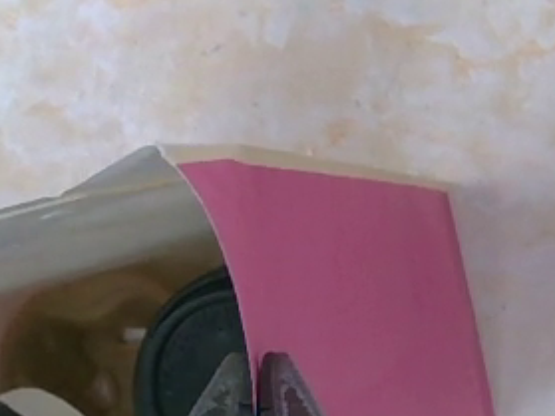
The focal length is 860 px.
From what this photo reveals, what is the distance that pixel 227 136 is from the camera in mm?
410

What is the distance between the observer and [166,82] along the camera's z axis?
42.1 centimetres

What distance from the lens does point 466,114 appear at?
0.37m

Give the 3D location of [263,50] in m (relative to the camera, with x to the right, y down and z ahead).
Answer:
(-0.006, -0.073, 0.404)

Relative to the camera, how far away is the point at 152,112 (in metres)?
0.42

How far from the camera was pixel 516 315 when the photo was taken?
0.37m

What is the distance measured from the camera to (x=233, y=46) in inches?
16.11

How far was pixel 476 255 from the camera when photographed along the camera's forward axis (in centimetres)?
37.1

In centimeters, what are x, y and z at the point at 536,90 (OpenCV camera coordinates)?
(10.9, -4.9, 36.4)

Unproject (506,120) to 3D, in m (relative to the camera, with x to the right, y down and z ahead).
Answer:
(0.097, -0.037, 0.368)

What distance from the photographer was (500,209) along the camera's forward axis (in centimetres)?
36.8

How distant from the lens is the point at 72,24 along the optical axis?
1.436 feet
